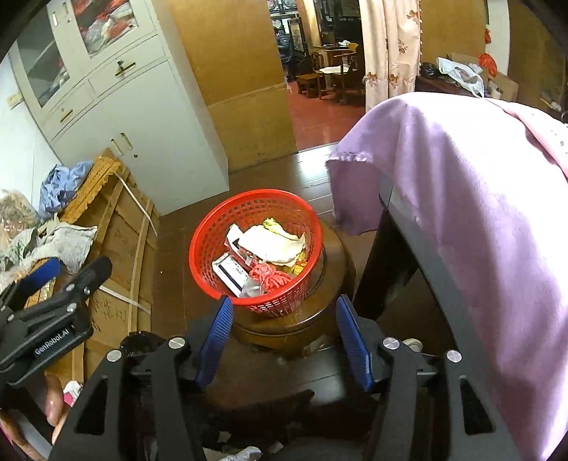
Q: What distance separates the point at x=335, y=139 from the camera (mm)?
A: About 1721 millimetres
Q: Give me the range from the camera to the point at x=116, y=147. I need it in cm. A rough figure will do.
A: About 85 centimetres
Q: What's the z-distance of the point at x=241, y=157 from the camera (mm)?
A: About 1555 millimetres
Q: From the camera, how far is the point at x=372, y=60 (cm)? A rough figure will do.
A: About 117 centimetres
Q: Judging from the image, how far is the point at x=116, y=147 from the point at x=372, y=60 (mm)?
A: About 1697 millimetres
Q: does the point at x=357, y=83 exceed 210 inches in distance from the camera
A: No
